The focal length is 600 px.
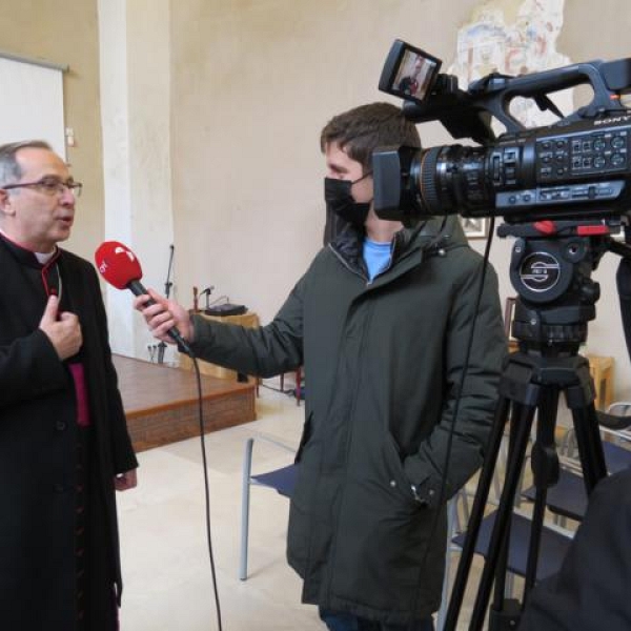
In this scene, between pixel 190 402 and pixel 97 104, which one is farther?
pixel 97 104

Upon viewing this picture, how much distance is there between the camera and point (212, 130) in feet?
18.0

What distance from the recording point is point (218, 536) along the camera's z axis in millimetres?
2514

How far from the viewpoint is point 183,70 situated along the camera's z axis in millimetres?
5656

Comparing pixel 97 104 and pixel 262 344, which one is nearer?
pixel 262 344

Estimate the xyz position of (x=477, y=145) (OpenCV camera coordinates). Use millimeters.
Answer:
(224, -234, 829)

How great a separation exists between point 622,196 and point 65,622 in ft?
4.41

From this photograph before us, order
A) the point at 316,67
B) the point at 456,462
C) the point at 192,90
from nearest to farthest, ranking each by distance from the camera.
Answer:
the point at 456,462
the point at 316,67
the point at 192,90

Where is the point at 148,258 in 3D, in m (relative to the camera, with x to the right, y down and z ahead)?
(-1.60, -0.55, 5.79)

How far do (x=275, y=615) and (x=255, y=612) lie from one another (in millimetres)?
71

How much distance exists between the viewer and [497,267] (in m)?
3.65

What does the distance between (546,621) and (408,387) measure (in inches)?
22.7

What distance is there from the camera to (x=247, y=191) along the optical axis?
5.23 meters

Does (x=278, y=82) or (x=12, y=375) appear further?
(x=278, y=82)

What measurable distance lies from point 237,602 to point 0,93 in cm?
482

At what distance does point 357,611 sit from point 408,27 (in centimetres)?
380

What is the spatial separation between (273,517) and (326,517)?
164cm

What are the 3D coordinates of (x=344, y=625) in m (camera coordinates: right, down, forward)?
(0.06, 0.61, 1.19)

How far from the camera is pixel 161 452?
3457 mm

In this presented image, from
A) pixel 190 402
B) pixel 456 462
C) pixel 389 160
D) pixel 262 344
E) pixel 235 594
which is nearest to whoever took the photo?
pixel 389 160

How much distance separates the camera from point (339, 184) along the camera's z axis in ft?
3.79

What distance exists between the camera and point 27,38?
17.4ft

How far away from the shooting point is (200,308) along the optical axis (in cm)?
564
